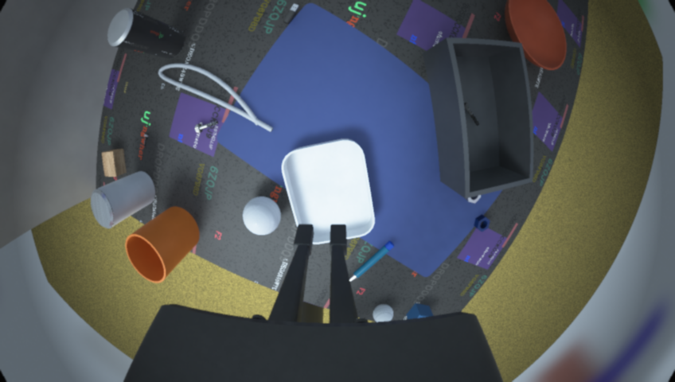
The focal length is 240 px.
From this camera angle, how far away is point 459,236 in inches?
15.14

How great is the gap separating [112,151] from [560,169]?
240.0 centimetres

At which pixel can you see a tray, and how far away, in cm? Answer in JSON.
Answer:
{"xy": [329, 188], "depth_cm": 35.2}

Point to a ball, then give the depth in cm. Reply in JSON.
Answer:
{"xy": [261, 216], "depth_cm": 31.1}

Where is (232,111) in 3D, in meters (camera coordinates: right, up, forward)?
(-0.158, 0.120, 0.318)

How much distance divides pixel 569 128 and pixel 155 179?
2359mm

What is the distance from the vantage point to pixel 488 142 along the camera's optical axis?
1.082 ft

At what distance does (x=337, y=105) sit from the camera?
0.318 meters

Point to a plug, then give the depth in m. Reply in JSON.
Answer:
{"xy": [290, 14], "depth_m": 0.265}

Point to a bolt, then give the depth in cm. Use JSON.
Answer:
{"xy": [200, 127], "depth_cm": 31.4}

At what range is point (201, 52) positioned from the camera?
0.938 ft

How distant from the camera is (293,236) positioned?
381 millimetres

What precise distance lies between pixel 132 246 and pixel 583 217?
2983mm

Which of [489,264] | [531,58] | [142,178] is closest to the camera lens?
[531,58]

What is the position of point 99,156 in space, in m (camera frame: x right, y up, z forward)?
(-0.524, 0.076, 0.329)

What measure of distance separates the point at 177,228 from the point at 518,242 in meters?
2.067

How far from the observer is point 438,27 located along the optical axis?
0.279 metres

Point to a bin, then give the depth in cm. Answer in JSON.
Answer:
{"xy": [491, 107], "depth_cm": 31.2}

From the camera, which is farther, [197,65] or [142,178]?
[142,178]

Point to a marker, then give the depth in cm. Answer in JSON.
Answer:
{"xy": [372, 260], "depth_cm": 38.2}

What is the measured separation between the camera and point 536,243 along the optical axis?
147.7 centimetres

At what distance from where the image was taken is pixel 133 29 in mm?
163

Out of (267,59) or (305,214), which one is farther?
(305,214)
